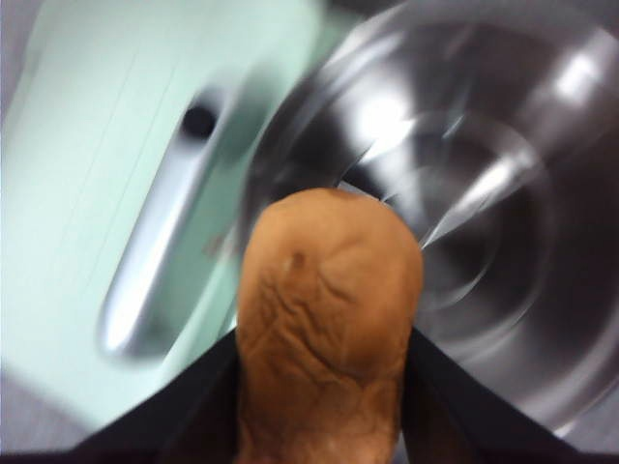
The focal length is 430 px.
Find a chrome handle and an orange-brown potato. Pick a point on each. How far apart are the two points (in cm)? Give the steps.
Chrome handle: pixel (154, 261), depth ≈ 19.7 cm
Orange-brown potato: pixel (329, 319), depth ≈ 8.9 cm
Difference across the image ≈ 7.6 cm
Depth difference = 19.7 - 8.9 = 10.8 cm
Distance = sqrt(difference across the image^2 + depth difference^2) = sqrt(7.6^2 + 10.8^2) = 13.2 cm
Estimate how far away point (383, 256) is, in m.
0.10
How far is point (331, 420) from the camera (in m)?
0.09
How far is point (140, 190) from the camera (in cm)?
23.8
